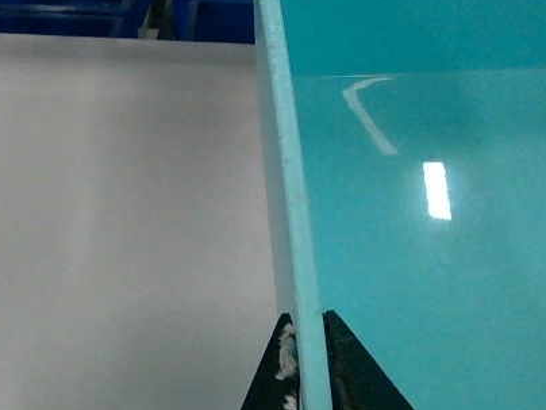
1. In this picture, how far from the camera is the point at (466, 111)?
approximately 218 millimetres
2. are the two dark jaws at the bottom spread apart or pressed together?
Slightly apart, one on each side of the teal edge
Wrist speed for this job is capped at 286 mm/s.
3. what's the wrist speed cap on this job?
286 mm/s
4. Who's farther from the camera here, the point at (142, 301) or the point located at (462, 213)?
the point at (142, 301)
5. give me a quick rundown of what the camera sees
A glossy teal surface fills the right side, with a bright reflection on it and a raised lighter edge running down its left. A plain pale grey surface is on the left, with something dark blue at the top left. Two black gripper tips show at the bottom, on either side of the teal edge.
6. how far the point located at (462, 213) from the point at (133, 303)
approximately 198 millimetres
